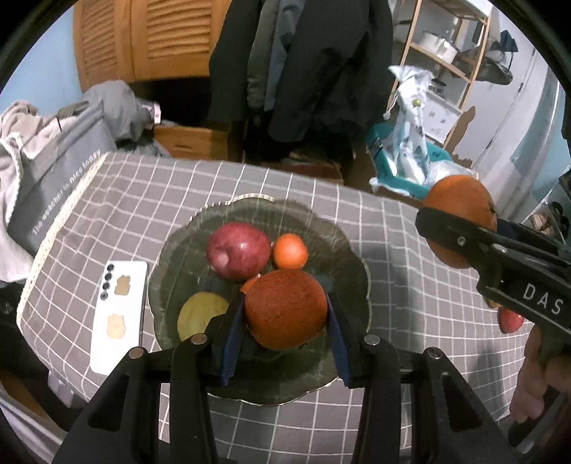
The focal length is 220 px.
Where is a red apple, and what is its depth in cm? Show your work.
Pixel: (238, 250)
Edge pixels: (211, 236), (263, 267)
Apparent span = sqrt((263 - 211)^2 + (267 - 236)^2) = 61 px
Physical span: about 6.7 cm
Distance = focal length * physical span / apparent span = 220 * 6.7 / 61 = 24.2 cm
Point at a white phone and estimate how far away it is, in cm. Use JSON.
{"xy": [116, 332], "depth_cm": 18.7}
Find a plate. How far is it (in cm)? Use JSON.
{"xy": [266, 376], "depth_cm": 19.7}
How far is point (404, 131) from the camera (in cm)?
45.1
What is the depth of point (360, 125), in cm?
51.9
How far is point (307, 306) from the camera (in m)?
0.096
